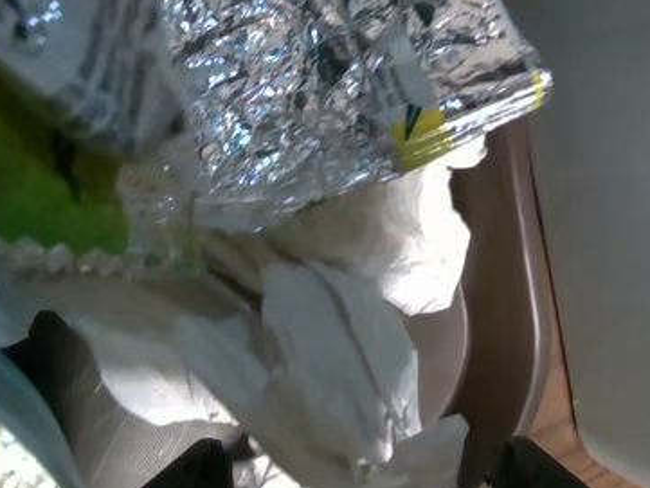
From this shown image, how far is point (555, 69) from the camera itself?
12.9 centimetres

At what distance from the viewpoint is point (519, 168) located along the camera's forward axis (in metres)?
0.134

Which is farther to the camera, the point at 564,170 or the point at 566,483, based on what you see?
the point at 564,170

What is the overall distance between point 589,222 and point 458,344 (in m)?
0.044

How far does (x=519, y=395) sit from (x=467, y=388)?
0.044ft

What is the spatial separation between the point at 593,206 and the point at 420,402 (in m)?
0.064

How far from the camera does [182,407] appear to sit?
11.3cm

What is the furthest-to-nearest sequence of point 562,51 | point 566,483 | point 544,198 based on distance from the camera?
point 544,198, point 562,51, point 566,483

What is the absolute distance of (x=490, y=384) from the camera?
14.7 cm

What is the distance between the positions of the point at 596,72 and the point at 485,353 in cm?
7.2

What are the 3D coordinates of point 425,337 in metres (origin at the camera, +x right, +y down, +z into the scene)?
(0.025, 0.023, 0.145)

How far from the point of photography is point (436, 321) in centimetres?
14.5

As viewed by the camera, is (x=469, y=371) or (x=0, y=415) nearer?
(x=0, y=415)

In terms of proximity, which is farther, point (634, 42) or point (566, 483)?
point (634, 42)

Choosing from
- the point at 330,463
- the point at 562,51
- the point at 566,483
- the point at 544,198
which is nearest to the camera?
the point at 566,483

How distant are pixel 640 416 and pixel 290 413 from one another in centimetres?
9.6

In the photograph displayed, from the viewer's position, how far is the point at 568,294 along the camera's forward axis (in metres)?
0.153

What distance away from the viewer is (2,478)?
0.366ft

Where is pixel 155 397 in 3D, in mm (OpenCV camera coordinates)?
(-32, 29, 111)

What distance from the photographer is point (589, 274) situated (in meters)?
0.142

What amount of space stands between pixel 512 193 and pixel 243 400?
7.7 cm

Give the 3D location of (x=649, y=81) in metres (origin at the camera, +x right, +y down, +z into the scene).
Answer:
(0.062, -0.031, 0.109)

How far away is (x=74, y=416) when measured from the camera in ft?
0.404
